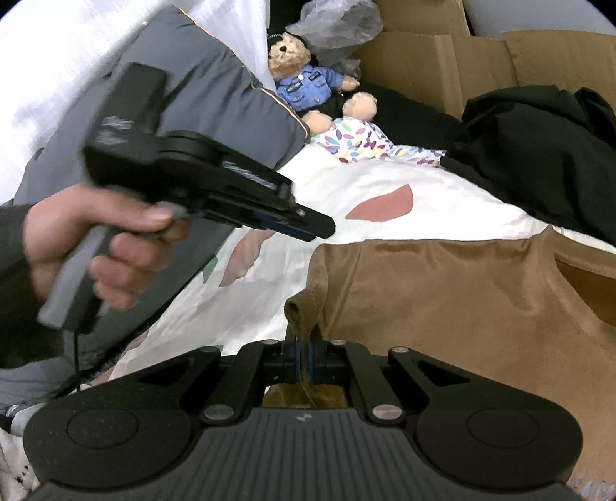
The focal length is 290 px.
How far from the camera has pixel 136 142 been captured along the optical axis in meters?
0.130

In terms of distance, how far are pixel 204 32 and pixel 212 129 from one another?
22.5cm

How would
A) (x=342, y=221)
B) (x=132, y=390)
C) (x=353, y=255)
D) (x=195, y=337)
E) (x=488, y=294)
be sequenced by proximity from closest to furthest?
(x=132, y=390), (x=488, y=294), (x=353, y=255), (x=342, y=221), (x=195, y=337)

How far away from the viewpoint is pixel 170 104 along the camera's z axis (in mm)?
365

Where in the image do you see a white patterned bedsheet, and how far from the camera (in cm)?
(347, 185), 35.3 cm

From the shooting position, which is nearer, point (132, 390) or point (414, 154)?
point (132, 390)

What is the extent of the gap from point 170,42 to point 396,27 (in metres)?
0.394

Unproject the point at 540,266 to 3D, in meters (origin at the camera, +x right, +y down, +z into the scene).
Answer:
(0.197, 0.003, 0.181)

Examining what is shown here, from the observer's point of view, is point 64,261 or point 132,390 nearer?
point 132,390

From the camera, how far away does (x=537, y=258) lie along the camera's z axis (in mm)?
183

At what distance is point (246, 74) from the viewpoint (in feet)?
1.334

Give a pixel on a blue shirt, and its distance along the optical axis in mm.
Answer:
(300, 77), 483 mm

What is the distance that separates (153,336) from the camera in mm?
438

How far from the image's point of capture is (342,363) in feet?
0.302

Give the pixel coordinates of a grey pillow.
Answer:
(216, 100)

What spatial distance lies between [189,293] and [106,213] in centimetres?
35.1

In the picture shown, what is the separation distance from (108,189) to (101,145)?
30 mm

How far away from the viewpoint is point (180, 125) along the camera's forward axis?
0.375 m

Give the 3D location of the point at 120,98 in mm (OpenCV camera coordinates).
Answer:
(-110, -98, 123)

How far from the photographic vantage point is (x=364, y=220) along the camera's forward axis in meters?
0.305
